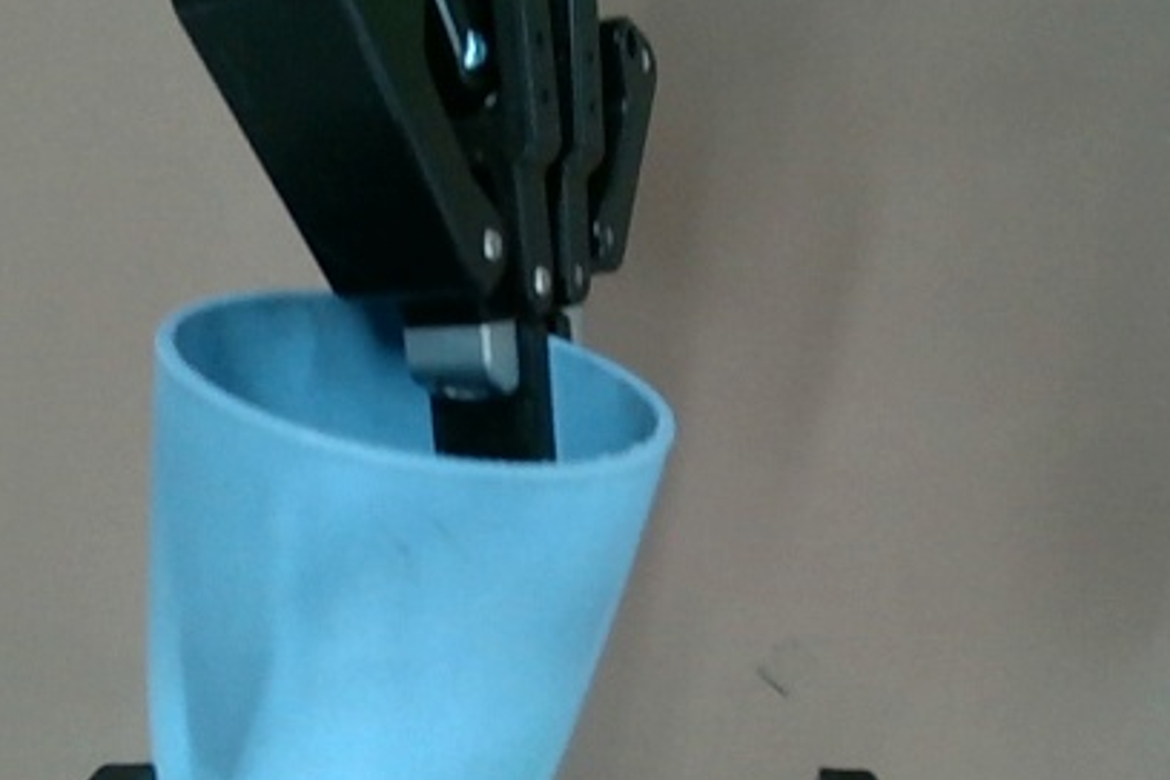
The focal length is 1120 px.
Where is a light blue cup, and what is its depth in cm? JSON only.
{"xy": [385, 612], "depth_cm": 17.2}
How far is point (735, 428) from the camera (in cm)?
51.5
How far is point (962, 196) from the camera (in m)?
0.503
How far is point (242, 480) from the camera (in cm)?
16.8
